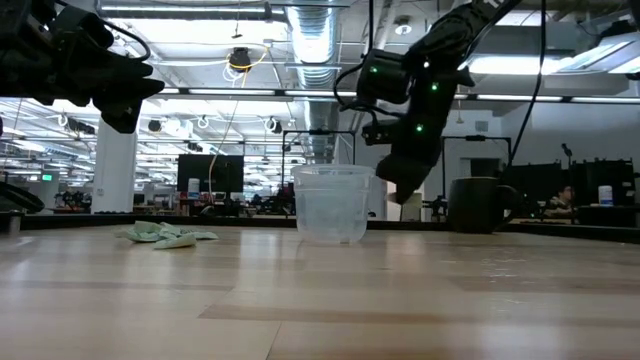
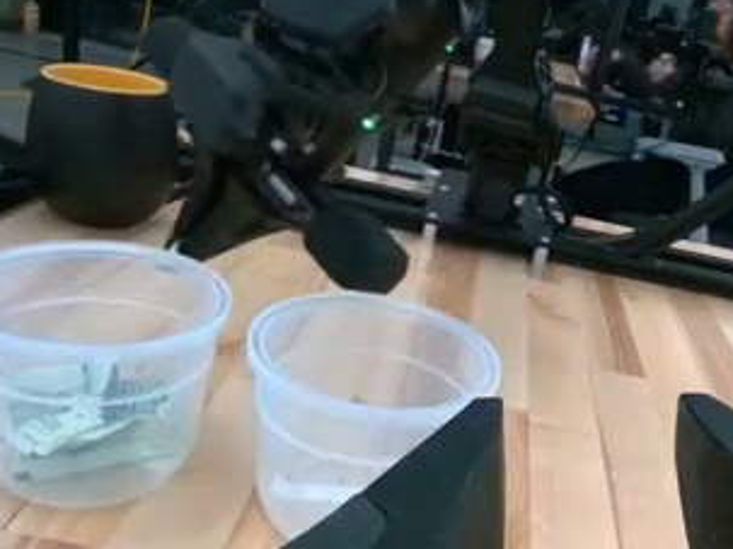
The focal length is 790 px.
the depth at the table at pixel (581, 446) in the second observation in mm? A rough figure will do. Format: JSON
{"answer_mm": 433}
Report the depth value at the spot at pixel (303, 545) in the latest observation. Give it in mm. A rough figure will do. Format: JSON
{"answer_mm": 68}
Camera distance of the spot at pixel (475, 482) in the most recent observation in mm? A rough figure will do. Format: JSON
{"answer_mm": 78}
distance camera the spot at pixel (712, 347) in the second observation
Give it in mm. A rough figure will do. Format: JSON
{"answer_mm": 591}
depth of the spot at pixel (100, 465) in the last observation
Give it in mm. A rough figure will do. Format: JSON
{"answer_mm": 336}
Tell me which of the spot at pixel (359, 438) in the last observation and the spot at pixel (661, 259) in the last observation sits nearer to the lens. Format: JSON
{"answer": "spot at pixel (359, 438) in the last observation"}
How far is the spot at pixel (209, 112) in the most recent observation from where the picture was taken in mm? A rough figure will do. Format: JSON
{"answer_mm": 373}
